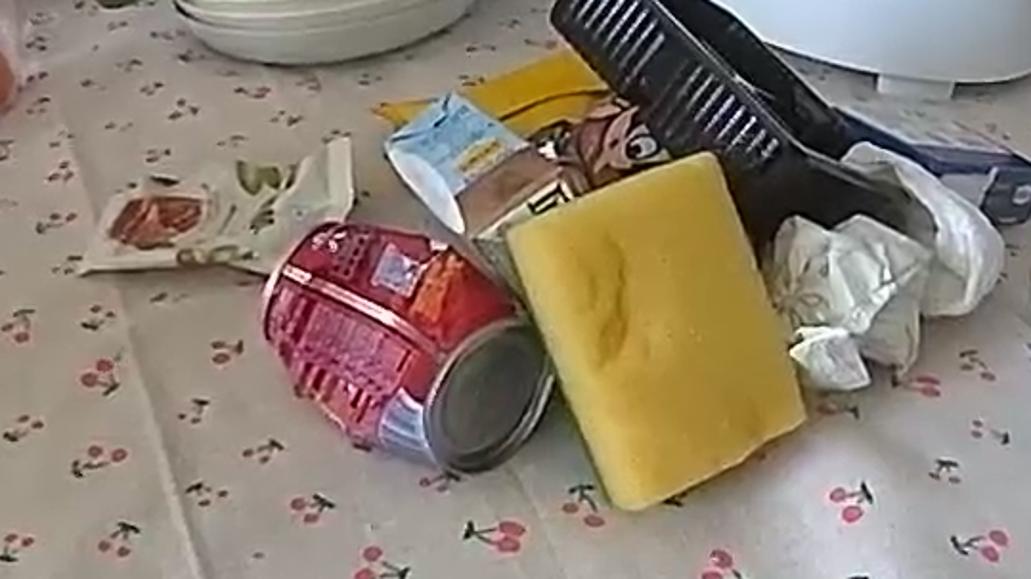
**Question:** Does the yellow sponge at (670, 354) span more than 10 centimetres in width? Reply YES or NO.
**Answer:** NO

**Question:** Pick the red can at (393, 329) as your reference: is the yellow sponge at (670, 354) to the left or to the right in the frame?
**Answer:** right

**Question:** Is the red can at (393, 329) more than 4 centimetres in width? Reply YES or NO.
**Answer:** YES

